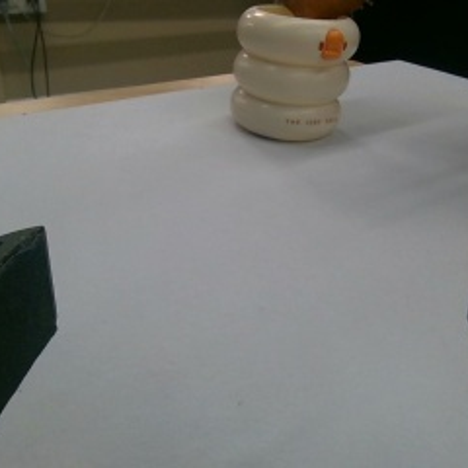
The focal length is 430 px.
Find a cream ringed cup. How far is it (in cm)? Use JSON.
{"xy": [291, 73], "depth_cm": 34.4}
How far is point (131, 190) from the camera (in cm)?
29.4
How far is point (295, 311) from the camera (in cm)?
20.8
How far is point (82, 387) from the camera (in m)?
0.166
